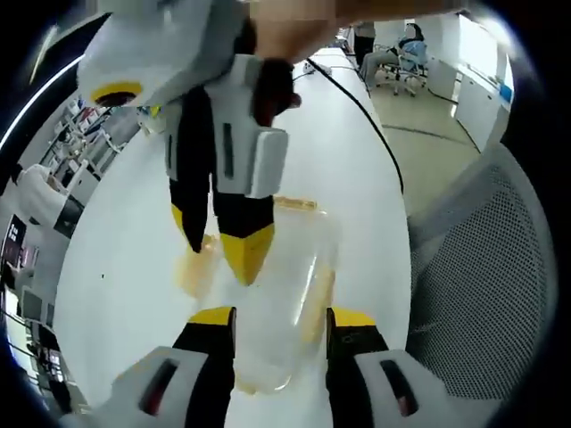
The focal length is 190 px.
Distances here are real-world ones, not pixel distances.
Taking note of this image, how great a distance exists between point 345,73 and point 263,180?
800 millimetres

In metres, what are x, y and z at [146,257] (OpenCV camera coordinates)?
(-0.264, 0.071, 0.290)

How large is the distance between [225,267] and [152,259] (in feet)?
0.550

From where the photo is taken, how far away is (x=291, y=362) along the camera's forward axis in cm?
16.9

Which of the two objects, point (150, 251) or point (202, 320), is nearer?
point (202, 320)

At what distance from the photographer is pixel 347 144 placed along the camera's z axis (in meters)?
0.328

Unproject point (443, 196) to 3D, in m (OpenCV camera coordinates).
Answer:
(0.183, -0.027, 0.157)

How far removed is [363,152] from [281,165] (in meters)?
0.285

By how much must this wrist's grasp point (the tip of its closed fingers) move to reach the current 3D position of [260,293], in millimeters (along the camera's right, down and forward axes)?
(-26, 40, 95)

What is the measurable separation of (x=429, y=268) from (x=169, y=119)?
0.315 m

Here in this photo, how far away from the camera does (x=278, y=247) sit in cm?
24.8

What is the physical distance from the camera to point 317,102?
43.8 cm

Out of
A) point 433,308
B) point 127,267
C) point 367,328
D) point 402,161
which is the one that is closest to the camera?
point 367,328

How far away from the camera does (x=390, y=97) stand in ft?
6.491

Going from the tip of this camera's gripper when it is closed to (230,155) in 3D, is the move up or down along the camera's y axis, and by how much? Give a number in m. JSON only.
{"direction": "up", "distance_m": 0.081}

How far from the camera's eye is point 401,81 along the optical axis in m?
1.929

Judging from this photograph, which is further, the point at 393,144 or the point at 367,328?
the point at 393,144

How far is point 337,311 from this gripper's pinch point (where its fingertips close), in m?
0.043

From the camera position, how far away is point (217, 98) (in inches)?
2.80

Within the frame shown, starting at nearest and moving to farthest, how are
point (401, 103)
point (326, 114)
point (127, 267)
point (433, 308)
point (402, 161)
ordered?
point (433, 308) < point (127, 267) < point (326, 114) < point (402, 161) < point (401, 103)

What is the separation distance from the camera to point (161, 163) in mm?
459

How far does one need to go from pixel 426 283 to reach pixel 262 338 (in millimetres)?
220

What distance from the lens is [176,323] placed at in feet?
0.705

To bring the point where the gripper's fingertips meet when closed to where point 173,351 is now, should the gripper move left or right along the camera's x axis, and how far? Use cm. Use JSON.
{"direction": "left", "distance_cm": 3.9}

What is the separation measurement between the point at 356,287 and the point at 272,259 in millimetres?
111

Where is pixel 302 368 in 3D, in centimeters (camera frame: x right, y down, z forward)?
(2.0, 16.5, 16.2)

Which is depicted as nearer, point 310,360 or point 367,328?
point 367,328
